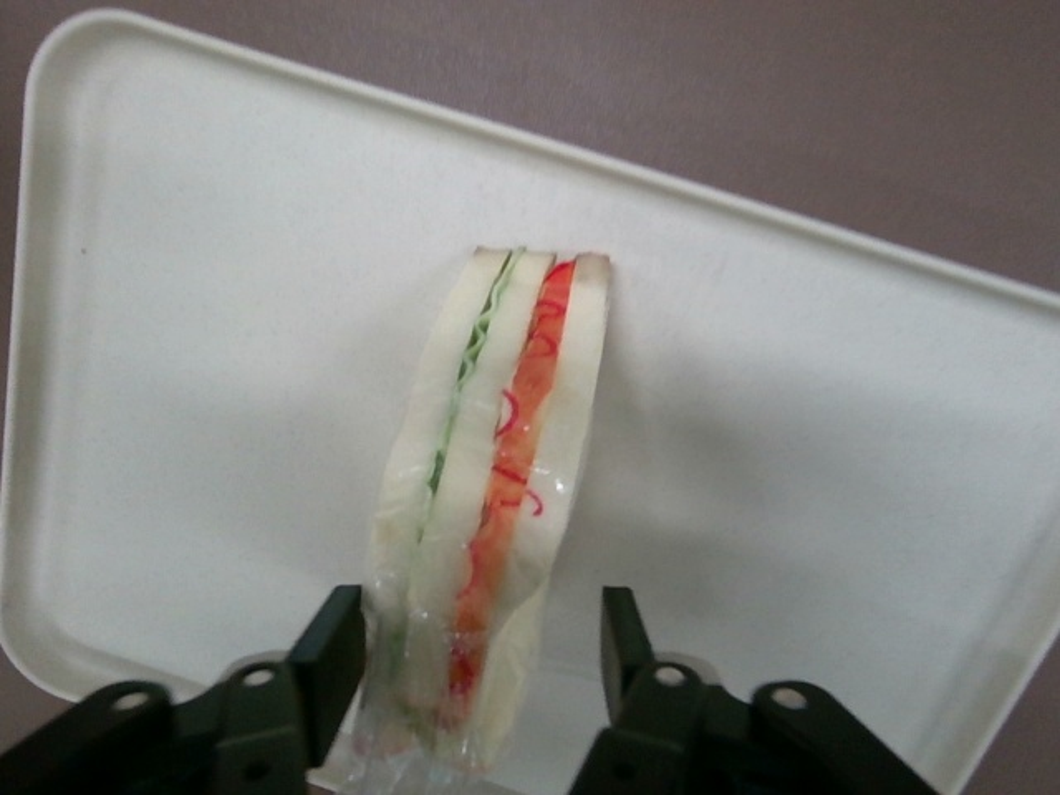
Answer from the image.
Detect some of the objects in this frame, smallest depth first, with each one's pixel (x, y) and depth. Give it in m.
- wrapped sandwich: [482, 472], 0.145 m
- white tray: [822, 454], 0.219 m

